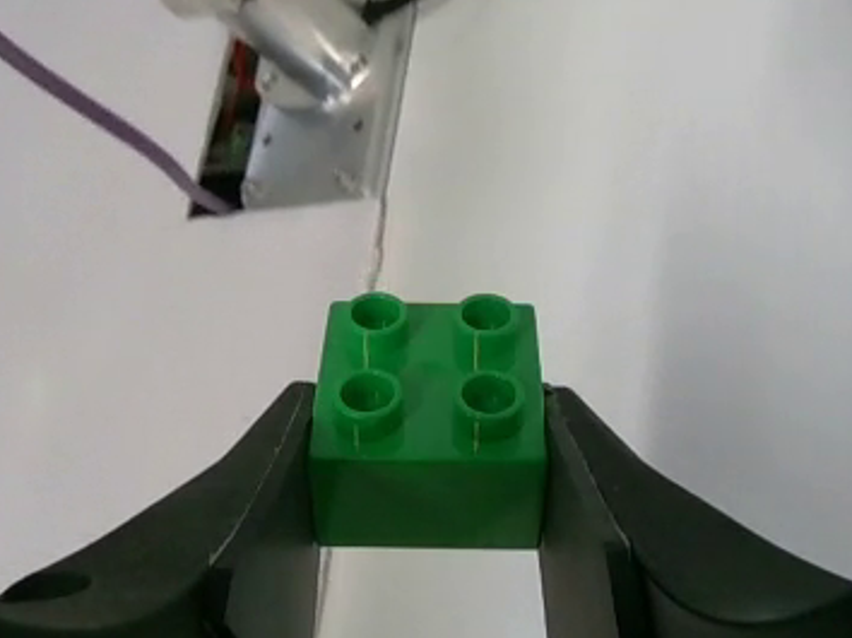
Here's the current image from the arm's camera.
- Planning a pinch grasp: is the dark green lego at <432, 408> narrower than the 0.5 inches finger gap?
A. No B. Yes
- A. No
- Give the depth of the dark green lego at <432, 408> relative to the camera.
A. 5.0 inches B. 9.0 inches
- A. 5.0 inches
